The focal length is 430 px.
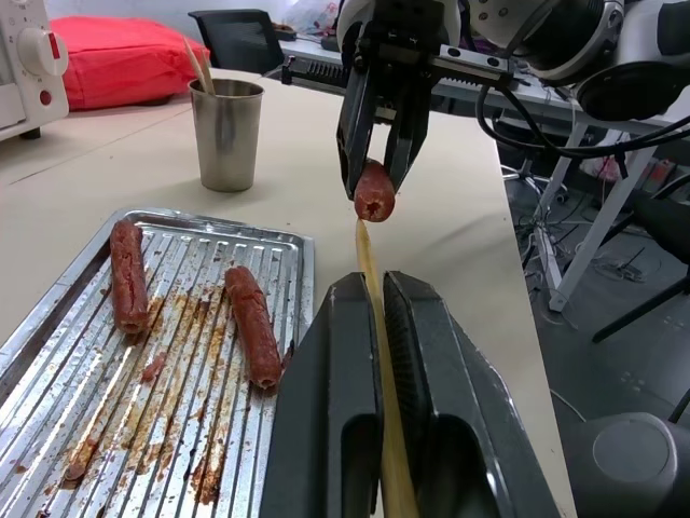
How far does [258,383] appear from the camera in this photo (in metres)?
0.206

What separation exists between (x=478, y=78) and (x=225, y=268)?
19.0 centimetres

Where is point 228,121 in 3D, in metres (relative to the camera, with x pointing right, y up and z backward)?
(-0.099, 0.118, -0.361)

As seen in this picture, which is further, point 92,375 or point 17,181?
point 17,181

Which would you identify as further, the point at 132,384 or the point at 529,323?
the point at 529,323

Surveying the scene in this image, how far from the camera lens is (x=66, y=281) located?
24.5 centimetres

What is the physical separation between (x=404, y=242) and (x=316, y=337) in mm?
291

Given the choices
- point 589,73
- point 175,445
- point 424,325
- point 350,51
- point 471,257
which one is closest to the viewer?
point 424,325

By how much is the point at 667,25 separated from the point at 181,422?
35.6cm

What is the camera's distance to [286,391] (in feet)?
0.213

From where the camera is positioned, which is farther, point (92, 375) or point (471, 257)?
point (471, 257)

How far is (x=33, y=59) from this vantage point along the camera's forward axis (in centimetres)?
37.9

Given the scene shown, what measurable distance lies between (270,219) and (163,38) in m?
0.403

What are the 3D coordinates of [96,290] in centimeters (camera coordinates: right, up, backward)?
(-14.5, -1.8, -24.6)

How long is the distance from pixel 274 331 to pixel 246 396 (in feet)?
0.149

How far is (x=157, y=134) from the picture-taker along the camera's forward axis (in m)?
0.486

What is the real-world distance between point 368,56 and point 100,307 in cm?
19.7

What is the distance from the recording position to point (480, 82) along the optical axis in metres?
0.208

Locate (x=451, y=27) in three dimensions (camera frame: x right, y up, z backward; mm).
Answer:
(53, 115, -208)

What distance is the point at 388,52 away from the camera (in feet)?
0.659

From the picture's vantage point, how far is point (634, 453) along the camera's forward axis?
0.329 metres

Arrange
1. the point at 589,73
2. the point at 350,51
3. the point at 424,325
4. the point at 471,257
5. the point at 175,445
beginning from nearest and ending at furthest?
the point at 424,325 < the point at 175,445 < the point at 350,51 < the point at 589,73 < the point at 471,257

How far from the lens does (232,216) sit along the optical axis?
0.355 metres
